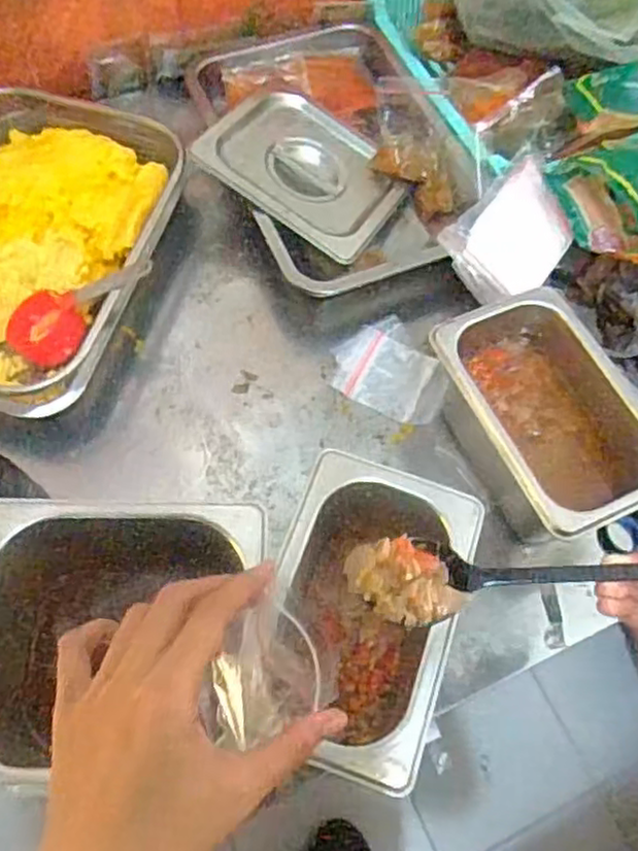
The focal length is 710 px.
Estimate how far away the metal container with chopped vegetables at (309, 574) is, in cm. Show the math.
Endpoints: (398, 469), (321, 768)
Real span ≈ 19.9 cm
Apparent span = √((398 - 321)² + (768 - 469)²) = 309 px
Depth = focal length × real span / apparent span = 710 × 19.9 / 309 = 45.7 cm
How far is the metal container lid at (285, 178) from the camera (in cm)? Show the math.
Endpoints: (225, 114), (384, 226)
Real span ≈ 17.8 cm
Apparent span = √((384 - 225)² + (226 - 114)²) = 194 px
Depth = focal length × real span / apparent span = 710 × 17.8 / 194 = 65.1 cm
